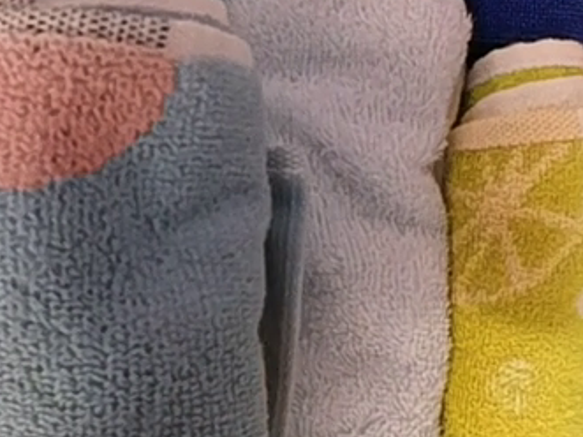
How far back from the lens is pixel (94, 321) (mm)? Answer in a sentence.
From where the picture was taken, pixel (94, 321) is about 71 millimetres away.
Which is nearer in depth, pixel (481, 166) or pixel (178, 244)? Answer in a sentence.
Of pixel (481, 166) and pixel (178, 244), nearest the camera position is pixel (178, 244).
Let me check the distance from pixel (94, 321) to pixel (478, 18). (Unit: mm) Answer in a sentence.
Pixel (94, 321) and pixel (478, 18) sit about 120 millimetres from each other.
